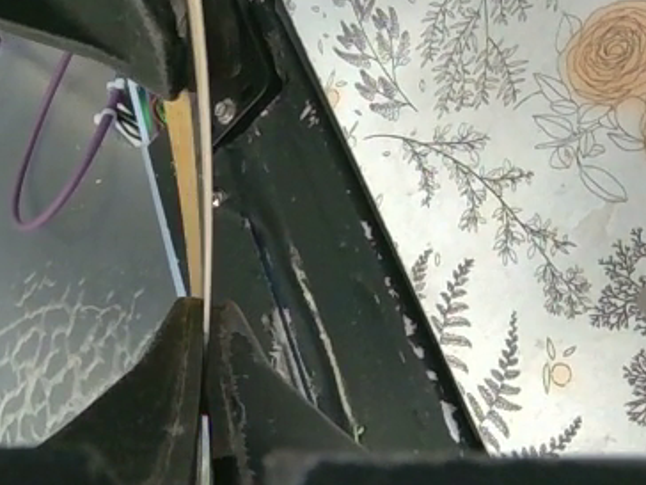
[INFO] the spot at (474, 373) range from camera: 302 millimeters.
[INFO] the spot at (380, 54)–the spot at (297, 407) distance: 298 millimeters.
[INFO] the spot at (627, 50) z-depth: 287 millimeters.
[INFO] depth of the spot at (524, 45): 315 millimeters.
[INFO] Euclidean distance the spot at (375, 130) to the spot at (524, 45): 76 millimeters.
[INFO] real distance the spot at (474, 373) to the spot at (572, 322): 42 millimeters.
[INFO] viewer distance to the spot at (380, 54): 367 millimeters.
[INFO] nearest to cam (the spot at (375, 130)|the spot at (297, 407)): The spot at (297, 407).
